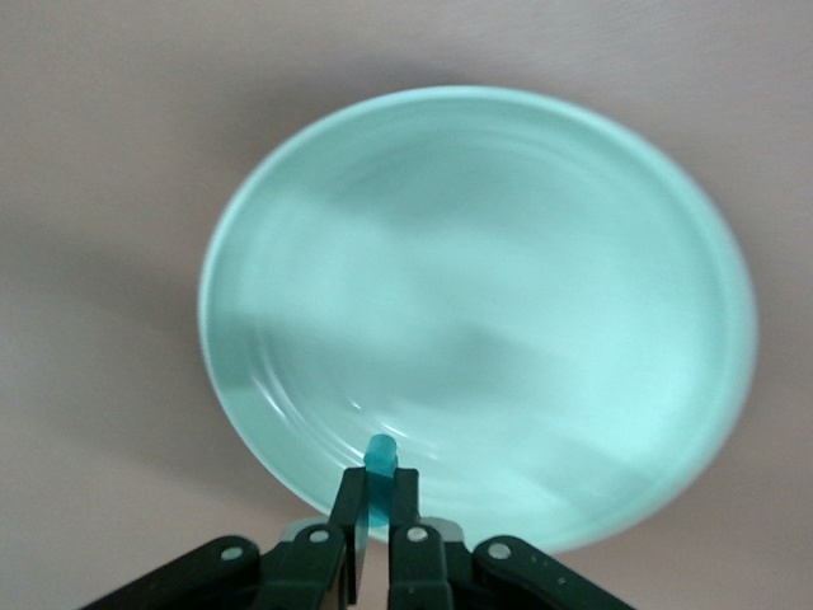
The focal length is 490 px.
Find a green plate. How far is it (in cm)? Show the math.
Location: (508, 254)
Endpoints: (206, 257), (752, 371)
Span in pixels = √((752 - 206)² + (371 - 257)²) = 558 px
Actual span ≈ 20.9 cm
Depth = focal length × actual span / span in pixels = 490 × 20.9 / 558 = 18.4 cm
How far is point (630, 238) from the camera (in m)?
0.169
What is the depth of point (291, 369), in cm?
21.0
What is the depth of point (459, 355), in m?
0.200
